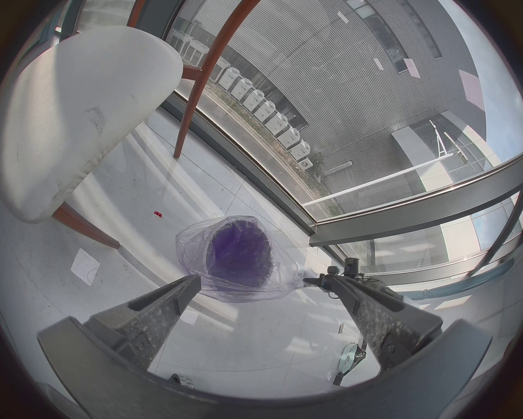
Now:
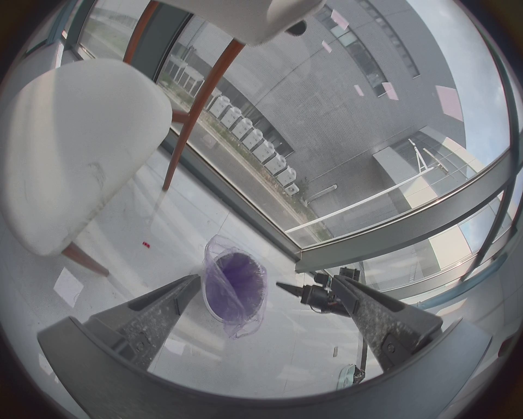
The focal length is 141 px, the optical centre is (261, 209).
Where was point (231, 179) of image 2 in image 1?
[244, 151]
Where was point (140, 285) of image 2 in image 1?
[153, 255]
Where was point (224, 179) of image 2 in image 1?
[237, 150]
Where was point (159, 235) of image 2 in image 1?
[171, 206]
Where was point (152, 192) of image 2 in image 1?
[163, 160]
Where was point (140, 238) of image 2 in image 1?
[151, 208]
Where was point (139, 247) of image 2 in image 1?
[151, 216]
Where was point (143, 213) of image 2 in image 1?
[155, 184]
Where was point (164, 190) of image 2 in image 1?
[175, 158]
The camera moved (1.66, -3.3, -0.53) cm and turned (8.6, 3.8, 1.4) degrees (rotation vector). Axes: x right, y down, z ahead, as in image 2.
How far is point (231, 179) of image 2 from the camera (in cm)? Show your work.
In image 1: (244, 151)
Lens distortion: small
Without the rotation = (244, 151) rotated by (-8.6, -3.8, -1.4) degrees = (234, 175)
Shift in y = 175 − 179 = -4 px, too small to triangulate
Depth by eye ≈ 74.2 cm
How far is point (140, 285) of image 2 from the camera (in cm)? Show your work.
In image 1: (153, 255)
Lens distortion: too large to triangulate
Depth by eye ≈ 35.0 cm
